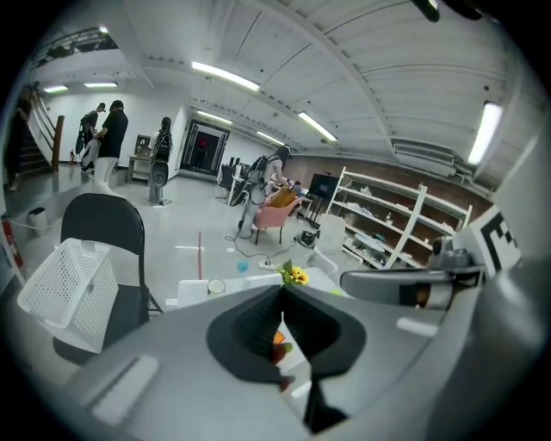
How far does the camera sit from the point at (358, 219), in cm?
320.1cm from the camera.

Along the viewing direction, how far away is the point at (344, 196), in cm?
365.4cm from the camera.

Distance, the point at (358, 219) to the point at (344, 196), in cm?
Estimated: 83.5cm.

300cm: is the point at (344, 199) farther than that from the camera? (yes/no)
Yes

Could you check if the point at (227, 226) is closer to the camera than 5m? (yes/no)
Yes

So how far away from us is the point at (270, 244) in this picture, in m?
About 2.114m from the camera.

